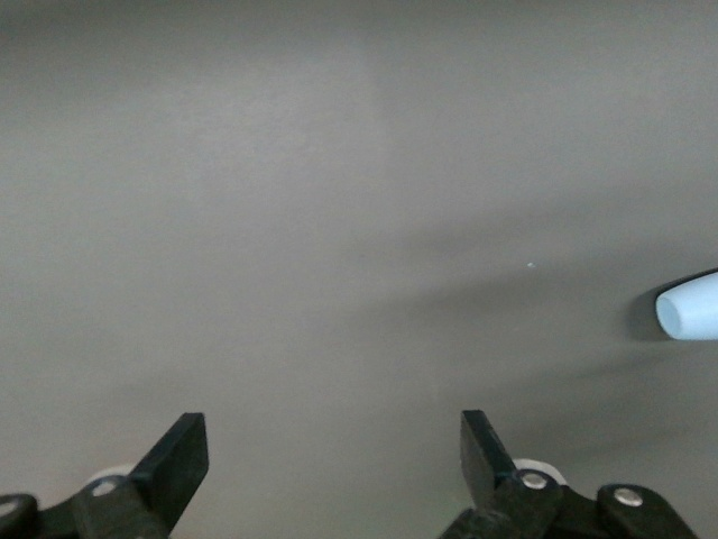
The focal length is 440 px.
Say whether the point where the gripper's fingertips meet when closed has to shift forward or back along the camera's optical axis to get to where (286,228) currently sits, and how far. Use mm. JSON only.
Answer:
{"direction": "forward", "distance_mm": 318}

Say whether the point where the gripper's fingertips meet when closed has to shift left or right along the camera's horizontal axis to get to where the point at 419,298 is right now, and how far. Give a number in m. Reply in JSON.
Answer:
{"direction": "right", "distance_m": 0.076}

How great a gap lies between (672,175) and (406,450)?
0.446m

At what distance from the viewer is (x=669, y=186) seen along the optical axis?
475mm

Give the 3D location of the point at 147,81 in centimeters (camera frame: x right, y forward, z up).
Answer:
(-22.1, 44.3, 19.8)

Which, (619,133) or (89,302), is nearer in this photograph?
(619,133)

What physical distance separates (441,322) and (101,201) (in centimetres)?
40.5

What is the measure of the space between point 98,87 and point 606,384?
669 mm

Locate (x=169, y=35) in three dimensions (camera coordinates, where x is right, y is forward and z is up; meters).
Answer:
(-0.193, 0.433, 0.240)

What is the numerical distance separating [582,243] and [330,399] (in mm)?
349

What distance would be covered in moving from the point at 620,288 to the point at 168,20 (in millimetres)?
567

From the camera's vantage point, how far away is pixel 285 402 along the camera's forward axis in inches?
21.15

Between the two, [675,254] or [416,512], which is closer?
[675,254]

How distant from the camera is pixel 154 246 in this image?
0.487 metres

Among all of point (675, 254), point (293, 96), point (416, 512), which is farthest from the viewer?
point (416, 512)

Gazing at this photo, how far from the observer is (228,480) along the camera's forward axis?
1.855ft

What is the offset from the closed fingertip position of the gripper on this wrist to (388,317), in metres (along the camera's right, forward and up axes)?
(0.041, 0.346, 0.012)

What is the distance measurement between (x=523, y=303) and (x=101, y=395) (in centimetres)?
52.4

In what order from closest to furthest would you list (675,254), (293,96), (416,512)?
1. (293,96)
2. (675,254)
3. (416,512)

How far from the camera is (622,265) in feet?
1.629

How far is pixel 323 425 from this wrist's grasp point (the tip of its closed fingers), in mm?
404

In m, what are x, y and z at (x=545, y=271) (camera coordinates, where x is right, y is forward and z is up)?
(0.210, 0.498, 0.004)

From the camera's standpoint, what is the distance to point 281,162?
46.5 centimetres

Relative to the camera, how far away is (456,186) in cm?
47.3

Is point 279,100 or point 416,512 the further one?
point 416,512

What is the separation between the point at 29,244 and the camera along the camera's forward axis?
1.590 ft

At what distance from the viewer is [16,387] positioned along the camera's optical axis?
1.736ft
